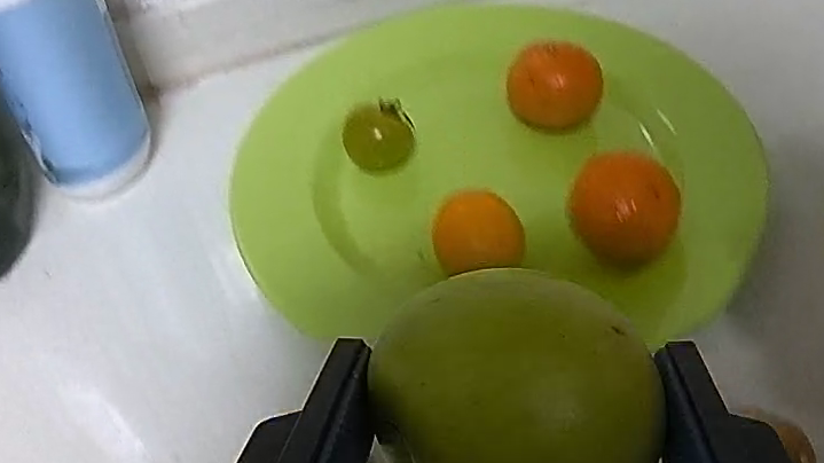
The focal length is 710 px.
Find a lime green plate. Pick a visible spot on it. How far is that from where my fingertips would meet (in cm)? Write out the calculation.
Where the fingertips would meet: pixel (511, 361), depth ~ 13.1 cm
Lime green plate: pixel (706, 111), depth ~ 30.7 cm
Ahead = object depth - fingertip depth = 30.7 - 13.1 = 17.6 cm
Right of the fingertips ~ 8.7 cm
Down from the fingertips ~ -6.5 cm
Total distance = sqrt(ahead**2 + right**2 + down**2) = sqrt(17.6**2 + 8.7**2 + (-6.5)**2) = 20.7 cm
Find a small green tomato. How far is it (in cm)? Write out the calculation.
Location: (379, 134)
Opposite edges: (367, 103), (390, 171)
Size in the image = sqrt((390 - 367)**2 + (171 - 103)**2) = 72 px
Actual size ~ 2.9 cm
Distance from the camera = focal length * actual size / size in the image = 710 * 2.9 / 72 = 28.6 cm
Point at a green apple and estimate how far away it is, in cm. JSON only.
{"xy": [517, 421], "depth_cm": 9.0}
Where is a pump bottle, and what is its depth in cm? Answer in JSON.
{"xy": [47, 42], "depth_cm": 23.1}
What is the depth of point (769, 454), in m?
0.085
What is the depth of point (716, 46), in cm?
37.7
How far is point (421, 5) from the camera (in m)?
0.395
